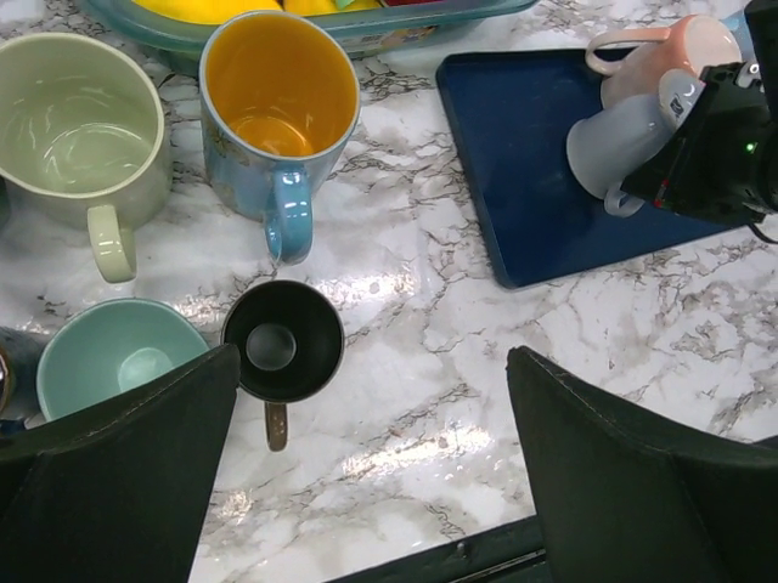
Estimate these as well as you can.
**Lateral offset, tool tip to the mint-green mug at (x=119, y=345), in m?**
Something like 0.160 m left.

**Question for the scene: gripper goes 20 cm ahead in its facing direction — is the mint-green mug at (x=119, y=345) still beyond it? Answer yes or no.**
no

